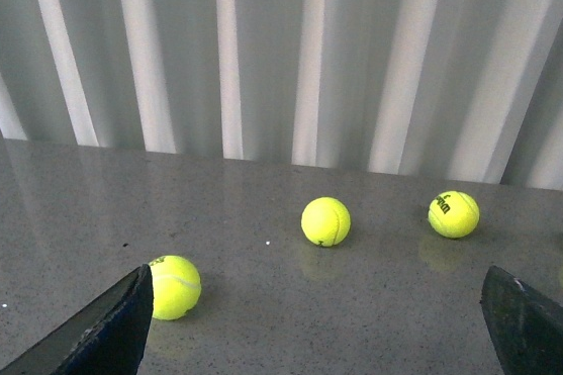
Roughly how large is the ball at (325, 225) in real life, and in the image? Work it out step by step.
Actual size ≈ 6.5 cm
Edge pixels: (325, 197), (325, 246)
Apparent size = 246 - 197 = 49 px
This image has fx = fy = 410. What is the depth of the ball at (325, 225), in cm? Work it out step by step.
Depth = focal length · actual size / apparent size = 410 · 6.5 / 49 = 54.4 cm
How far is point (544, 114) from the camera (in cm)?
67.9
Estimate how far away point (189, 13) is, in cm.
64.9
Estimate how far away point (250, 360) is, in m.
0.394
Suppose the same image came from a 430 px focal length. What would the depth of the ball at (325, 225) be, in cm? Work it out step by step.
Depth = focal length · actual size / apparent size = 430 · 6.5 / 49 = 57.0 cm
